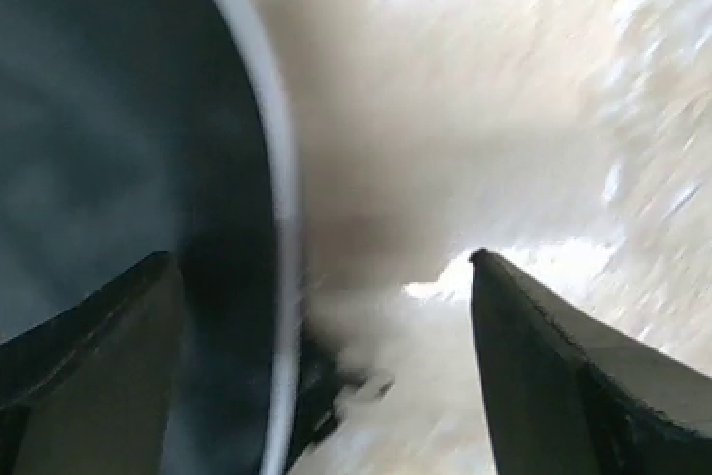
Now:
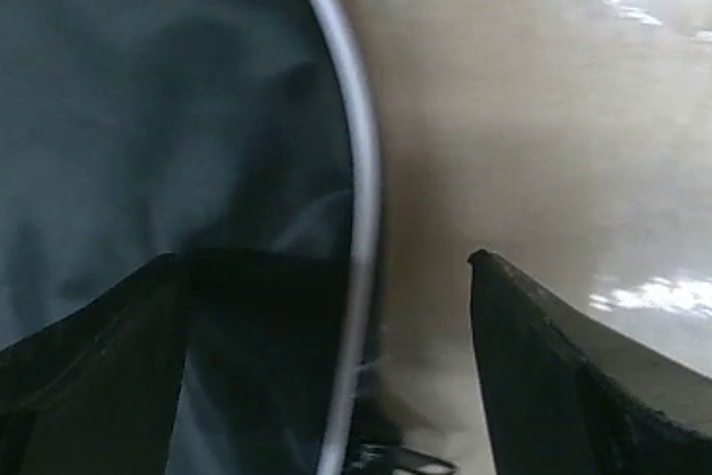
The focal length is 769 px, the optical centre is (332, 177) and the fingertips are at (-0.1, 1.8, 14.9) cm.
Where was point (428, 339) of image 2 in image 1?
[347, 264]
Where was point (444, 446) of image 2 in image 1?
[376, 356]
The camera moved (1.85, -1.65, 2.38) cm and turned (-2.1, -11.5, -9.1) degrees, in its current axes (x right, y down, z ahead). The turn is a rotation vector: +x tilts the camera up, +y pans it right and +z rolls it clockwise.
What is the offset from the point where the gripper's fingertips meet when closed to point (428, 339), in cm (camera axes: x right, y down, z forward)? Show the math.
Match in image 1: (347, 264)
Lens distortion: small
Without the rotation = (347, 264) rotated by (2.1, 11.5, 9.1) degrees = (491, 251)
Parallax in y = 251 - 339 = -88 px
Pixels from centre = 251 - 177 = 74 px
Depth = (focal length * move down - pixels from centre * move ahead) / parallax = (769 * (-1.65) - 74 * 2.38) / (-88) = (-1268.85 - 176.12) / (-88) = -1444.97 / (-88) = 16.4 cm
Right of the camera = (x - centre x) * depth / focal length = (428 - 332) * 16.4 / 769 = 2.0 cm
Down from the camera = (y - centre y) * depth / focal length = (339 - 177) * 16.4 / 769 = 3.5 cm
From the fingertips = (right, down, depth) - fingertips = (2.0, 3.5, 16.4) - (-0.1, 1.8, 14.9) = (2.1, 1.7, 1.5) cm
Between the fingers? no
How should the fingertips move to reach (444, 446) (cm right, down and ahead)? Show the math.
Match in image 1: (376, 356)
Lens distortion: small
Without the rotation = (376, 356) rotated by (2.1, 11.5, 9.1) degrees = (505, 348)
Parallax in y = 348 - 446 = -98 px
Pixels from centre = 348 - 177 = 171 px
Depth = (focal length * move down - pixels from centre * move ahead) / parallax = (769 * (-1.65) - 171 * 2.38) / (-98) = (-1268.85 - 406.98) / (-98) = -1675.83 / (-98) = 17.1 cm
Right of the camera = (x - centre x) * depth / focal length = (444 - 332) * 17.1 / 769 = 2.5 cm
Down from the camera = (y - centre y) * depth / focal length = (446 - 177) * 17.1 / 769 = 6.0 cm
From the fingertips = (right, down, depth) - fingertips = (2.5, 6.0, 17.1) - (-0.1, 1.8, 14.9) = (2.6, 4.2, 2.2) cm
Between the fingers? no
